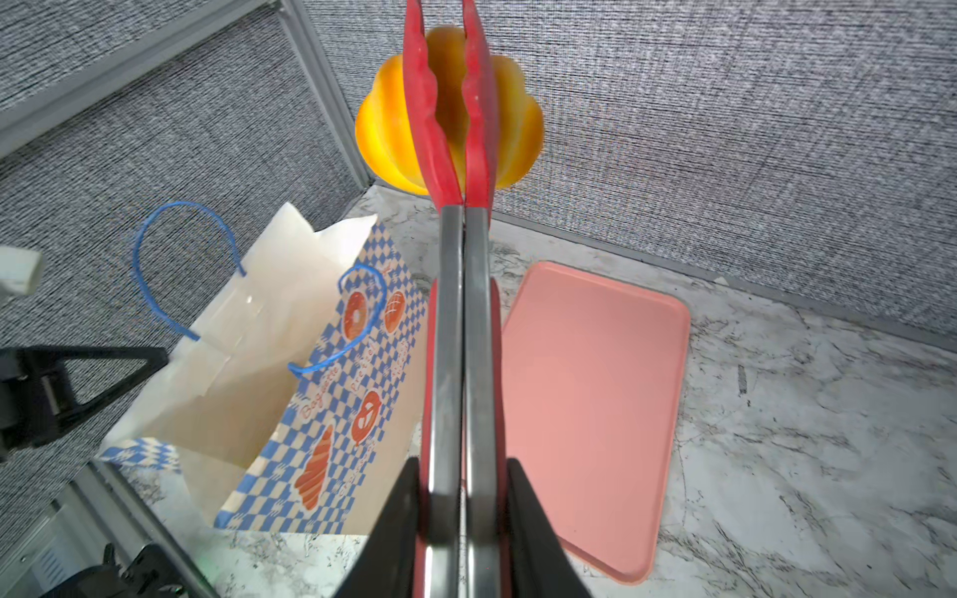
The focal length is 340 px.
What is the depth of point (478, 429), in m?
0.08
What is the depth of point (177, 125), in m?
0.55
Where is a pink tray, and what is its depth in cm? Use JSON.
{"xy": [593, 335], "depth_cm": 54.0}
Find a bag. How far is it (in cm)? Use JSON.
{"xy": [284, 439], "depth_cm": 26.7}
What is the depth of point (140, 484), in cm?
53.3
